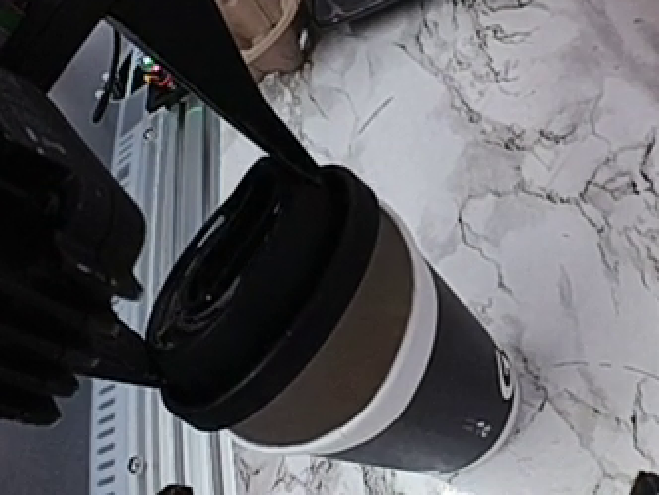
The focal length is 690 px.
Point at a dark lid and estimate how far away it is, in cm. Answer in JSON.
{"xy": [255, 295], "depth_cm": 16.1}
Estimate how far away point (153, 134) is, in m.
0.532
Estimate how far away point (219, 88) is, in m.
0.155
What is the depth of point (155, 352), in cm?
17.6
